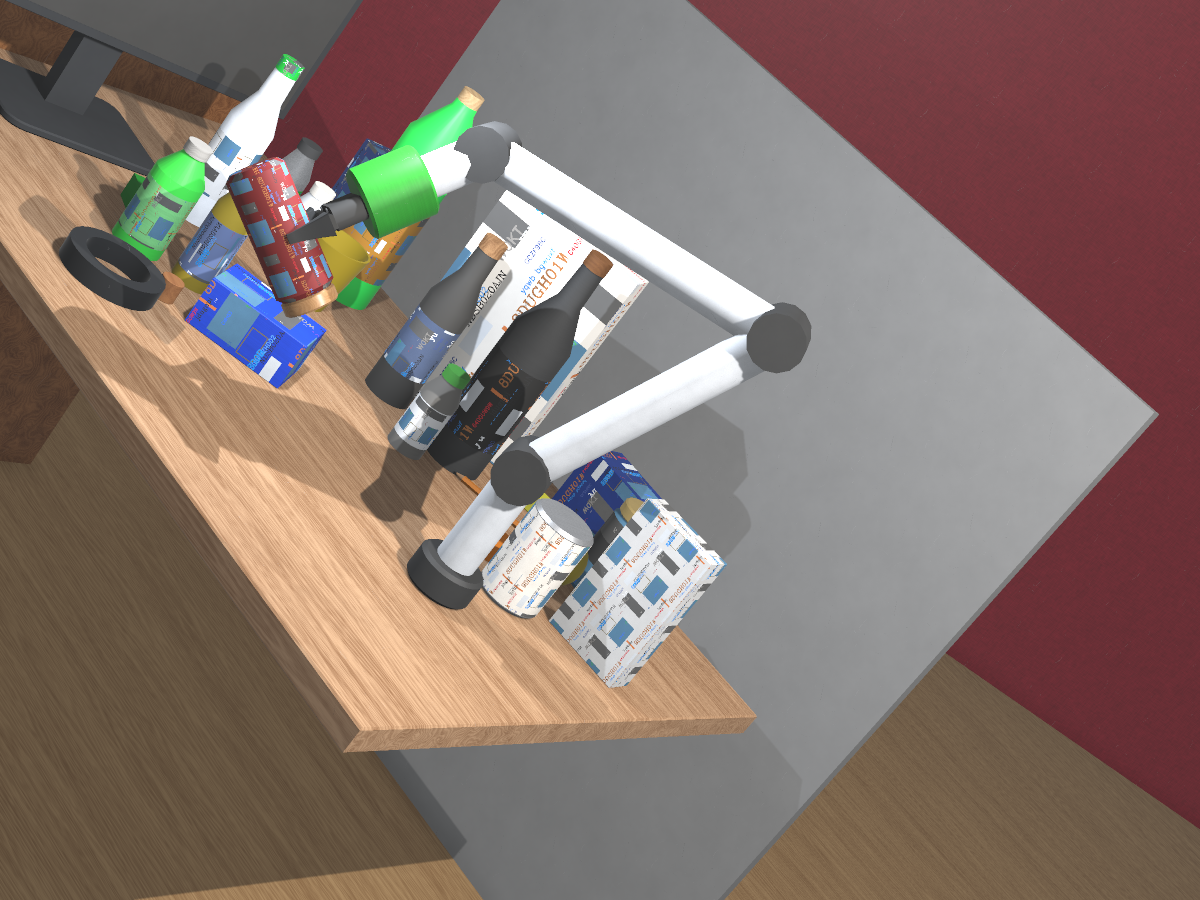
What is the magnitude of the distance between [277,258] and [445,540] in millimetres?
322

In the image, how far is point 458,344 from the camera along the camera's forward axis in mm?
2252

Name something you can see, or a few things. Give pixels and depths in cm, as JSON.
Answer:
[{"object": "box", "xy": [254, 325], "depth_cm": 202.0}, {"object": "cylinder", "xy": [171, 288], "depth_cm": 202.5}]

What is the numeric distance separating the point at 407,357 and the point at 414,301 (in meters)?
0.740

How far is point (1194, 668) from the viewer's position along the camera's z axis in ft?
16.979

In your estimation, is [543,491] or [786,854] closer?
[543,491]

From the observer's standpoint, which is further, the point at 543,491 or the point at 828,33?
the point at 828,33

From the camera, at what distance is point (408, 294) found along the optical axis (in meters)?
2.921

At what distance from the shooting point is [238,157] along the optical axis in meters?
2.247

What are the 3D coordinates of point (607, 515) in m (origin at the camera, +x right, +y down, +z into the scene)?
(0.009, 0.077, 2.214)

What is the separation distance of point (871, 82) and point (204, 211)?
2685mm

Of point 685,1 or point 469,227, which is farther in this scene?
point 469,227

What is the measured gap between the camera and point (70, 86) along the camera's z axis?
227.4 cm

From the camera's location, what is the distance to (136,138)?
236.4 centimetres

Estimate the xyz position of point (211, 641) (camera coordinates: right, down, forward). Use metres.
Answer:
(-0.585, 0.288, 2.824)

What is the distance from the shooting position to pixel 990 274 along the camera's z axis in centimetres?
239.0

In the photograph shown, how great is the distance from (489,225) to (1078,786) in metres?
3.287

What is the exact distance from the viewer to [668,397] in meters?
1.777
